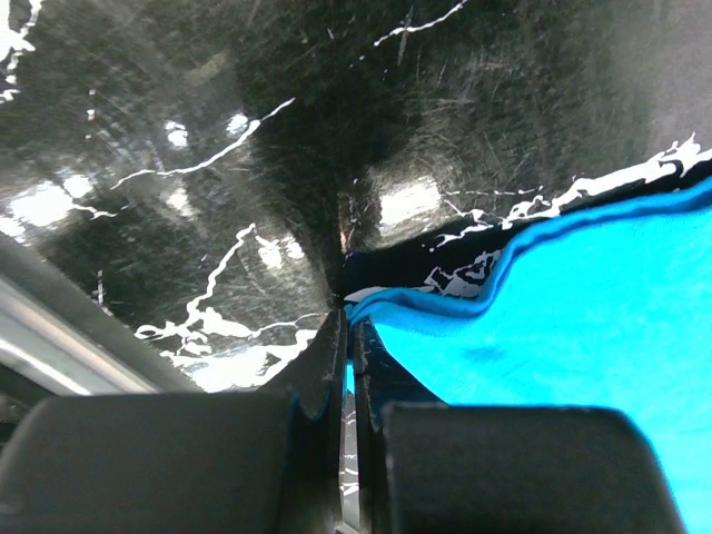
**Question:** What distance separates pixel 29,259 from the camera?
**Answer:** ~13.0cm

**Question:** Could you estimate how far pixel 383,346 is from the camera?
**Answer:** ~11.4cm

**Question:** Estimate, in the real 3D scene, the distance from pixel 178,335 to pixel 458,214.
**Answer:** ~10.7cm

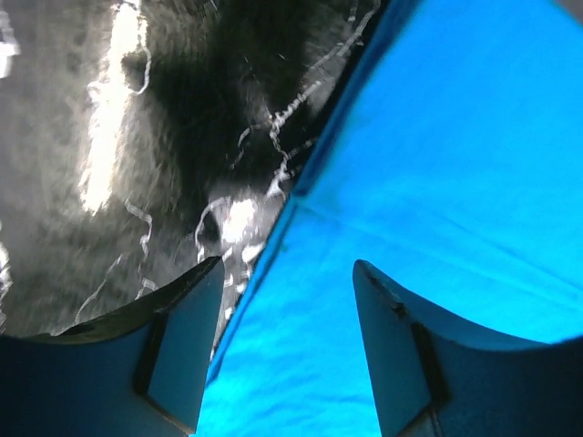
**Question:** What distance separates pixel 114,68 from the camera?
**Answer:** ~11.4cm

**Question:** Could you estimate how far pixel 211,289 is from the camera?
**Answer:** ~12.6cm

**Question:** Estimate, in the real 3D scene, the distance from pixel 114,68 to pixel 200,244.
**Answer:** ~7.5cm

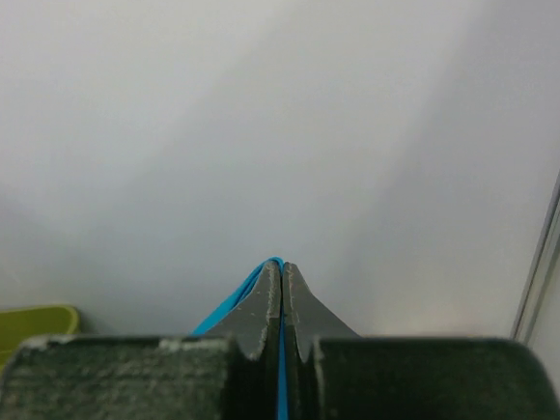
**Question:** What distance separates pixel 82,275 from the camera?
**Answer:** ~73.1cm

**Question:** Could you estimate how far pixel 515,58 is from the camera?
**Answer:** ~46.9cm

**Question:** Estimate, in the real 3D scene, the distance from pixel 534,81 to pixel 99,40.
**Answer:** ~56.5cm

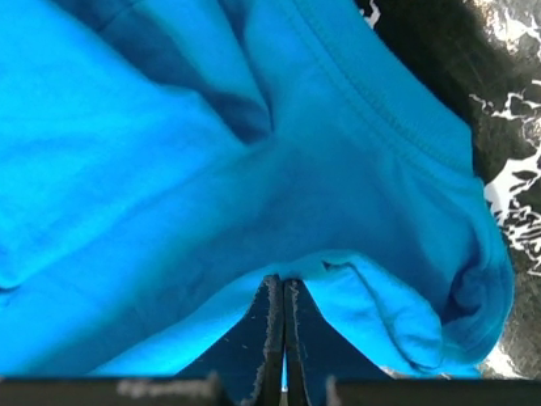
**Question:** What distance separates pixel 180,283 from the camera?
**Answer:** ~24.3cm

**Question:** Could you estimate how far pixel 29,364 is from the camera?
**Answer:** ~31.3cm

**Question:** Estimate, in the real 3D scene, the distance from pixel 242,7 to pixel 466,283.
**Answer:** ~13.3cm

